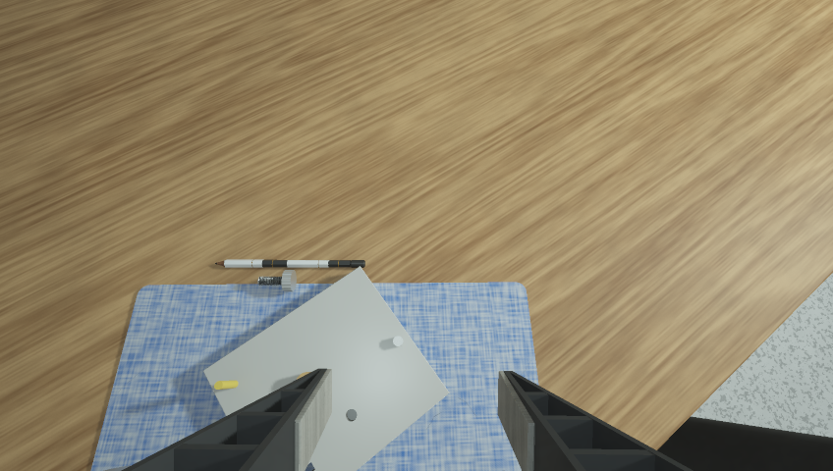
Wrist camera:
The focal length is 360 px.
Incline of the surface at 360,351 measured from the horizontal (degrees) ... 0
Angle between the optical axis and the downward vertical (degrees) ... 21
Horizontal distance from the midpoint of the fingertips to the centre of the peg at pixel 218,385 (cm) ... 13
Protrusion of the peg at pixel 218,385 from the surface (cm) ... 3
